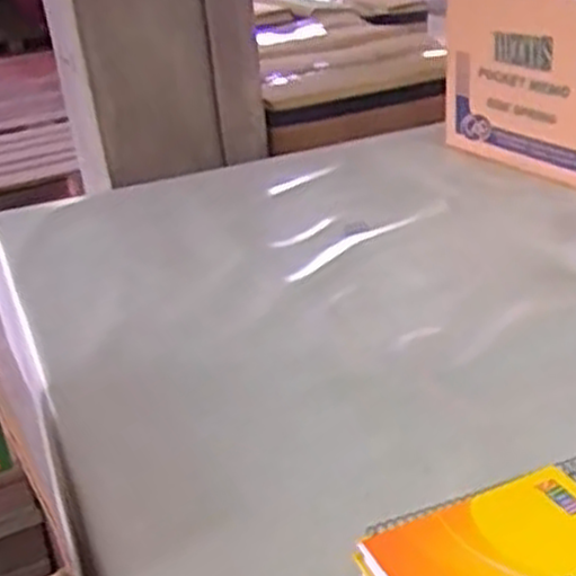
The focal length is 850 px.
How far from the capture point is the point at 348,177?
116.2cm

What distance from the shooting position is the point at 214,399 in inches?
29.26

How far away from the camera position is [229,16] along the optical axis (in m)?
1.187

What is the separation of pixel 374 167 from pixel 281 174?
0.458 ft

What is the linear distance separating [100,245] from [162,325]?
0.163 meters

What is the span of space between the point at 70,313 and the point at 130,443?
19.4 cm

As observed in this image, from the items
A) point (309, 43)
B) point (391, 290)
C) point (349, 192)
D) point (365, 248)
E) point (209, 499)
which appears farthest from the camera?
point (309, 43)

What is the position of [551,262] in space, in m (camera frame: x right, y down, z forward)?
(0.278, -0.027, 0.885)

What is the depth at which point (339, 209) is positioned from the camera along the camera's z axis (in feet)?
3.446

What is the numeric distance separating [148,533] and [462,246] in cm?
52.0

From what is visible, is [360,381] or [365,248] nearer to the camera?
[360,381]

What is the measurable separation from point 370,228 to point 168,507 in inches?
19.36

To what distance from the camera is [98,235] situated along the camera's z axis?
98.6cm

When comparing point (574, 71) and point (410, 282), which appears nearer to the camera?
point (410, 282)

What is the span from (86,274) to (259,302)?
0.622 ft

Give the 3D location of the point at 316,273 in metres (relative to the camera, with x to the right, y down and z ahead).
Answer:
(0.031, -0.015, 0.918)

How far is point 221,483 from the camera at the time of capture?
0.630 metres

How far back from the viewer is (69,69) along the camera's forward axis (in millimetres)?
1237

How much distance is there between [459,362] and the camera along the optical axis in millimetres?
742

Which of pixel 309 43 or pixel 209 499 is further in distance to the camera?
pixel 309 43

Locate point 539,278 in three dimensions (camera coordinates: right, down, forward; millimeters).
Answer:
(258, -9, 861)

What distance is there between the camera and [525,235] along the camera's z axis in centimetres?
95.5

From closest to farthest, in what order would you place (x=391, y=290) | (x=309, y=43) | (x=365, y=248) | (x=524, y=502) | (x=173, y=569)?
(x=524, y=502), (x=173, y=569), (x=391, y=290), (x=365, y=248), (x=309, y=43)
